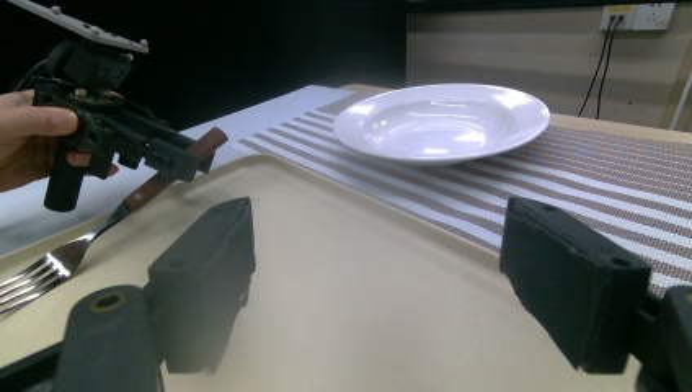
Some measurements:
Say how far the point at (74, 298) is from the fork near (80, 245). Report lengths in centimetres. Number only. 5.3
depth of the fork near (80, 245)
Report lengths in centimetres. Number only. 27.9
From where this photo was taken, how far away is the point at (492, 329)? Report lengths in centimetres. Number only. 18.1
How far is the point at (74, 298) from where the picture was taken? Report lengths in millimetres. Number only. 243
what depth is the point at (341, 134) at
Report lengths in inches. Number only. 13.9
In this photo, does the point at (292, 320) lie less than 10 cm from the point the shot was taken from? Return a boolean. False
